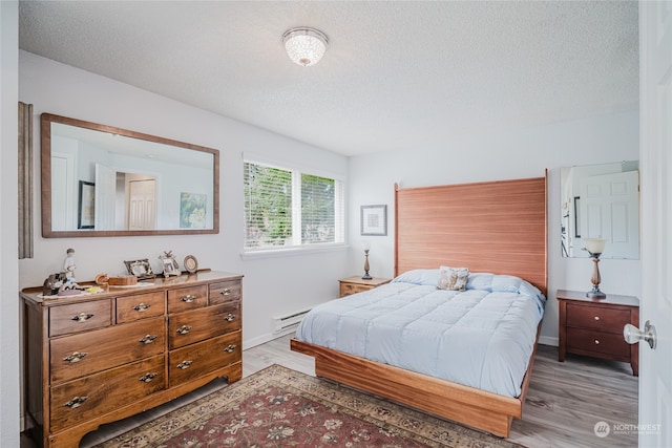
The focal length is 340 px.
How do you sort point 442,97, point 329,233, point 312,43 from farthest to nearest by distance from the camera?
1. point 329,233
2. point 442,97
3. point 312,43

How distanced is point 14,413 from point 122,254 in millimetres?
1234

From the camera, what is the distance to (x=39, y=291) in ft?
7.14

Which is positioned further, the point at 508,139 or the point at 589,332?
the point at 508,139

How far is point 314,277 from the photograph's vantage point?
4.63 meters

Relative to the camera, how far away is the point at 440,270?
4.01 metres

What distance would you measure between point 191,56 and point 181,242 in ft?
5.21

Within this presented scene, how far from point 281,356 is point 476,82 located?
10.0 ft

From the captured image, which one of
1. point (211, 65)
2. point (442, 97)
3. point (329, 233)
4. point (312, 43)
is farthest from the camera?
point (329, 233)

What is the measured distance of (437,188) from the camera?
4.47 m

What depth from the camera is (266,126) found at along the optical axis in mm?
3797

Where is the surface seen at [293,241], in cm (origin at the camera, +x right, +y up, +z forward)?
(-56, -23, 444)

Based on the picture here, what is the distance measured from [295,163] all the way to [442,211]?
202cm

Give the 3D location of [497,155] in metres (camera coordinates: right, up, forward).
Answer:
(1.95, 0.83, 4.10)

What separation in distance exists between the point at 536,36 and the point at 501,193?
2.26 meters

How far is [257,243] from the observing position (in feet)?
12.9

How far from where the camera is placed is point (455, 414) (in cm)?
224

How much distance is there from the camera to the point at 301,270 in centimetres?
442

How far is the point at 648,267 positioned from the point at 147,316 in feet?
8.59

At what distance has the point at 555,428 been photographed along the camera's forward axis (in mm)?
2205

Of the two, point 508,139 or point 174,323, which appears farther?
point 508,139

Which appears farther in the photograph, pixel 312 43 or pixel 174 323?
pixel 174 323

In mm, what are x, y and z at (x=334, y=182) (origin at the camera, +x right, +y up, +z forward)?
(-24, 645, 5191)
